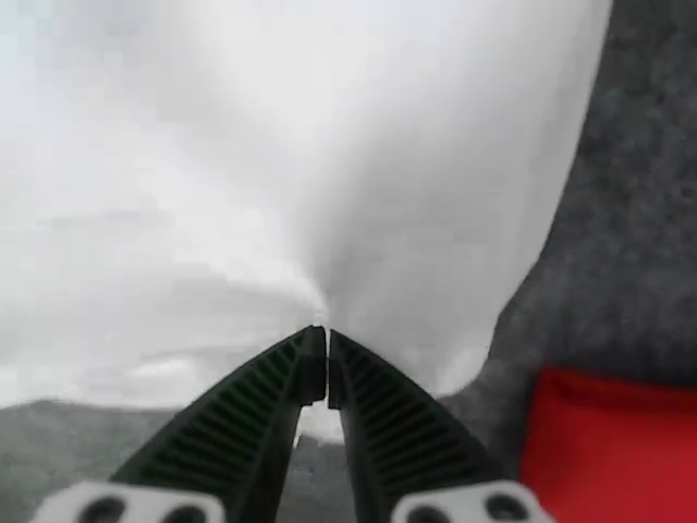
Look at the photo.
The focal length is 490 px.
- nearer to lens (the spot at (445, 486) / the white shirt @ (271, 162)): the spot at (445, 486)
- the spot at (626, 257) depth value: 128mm
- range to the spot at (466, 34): 102mm
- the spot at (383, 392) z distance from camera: 105mm
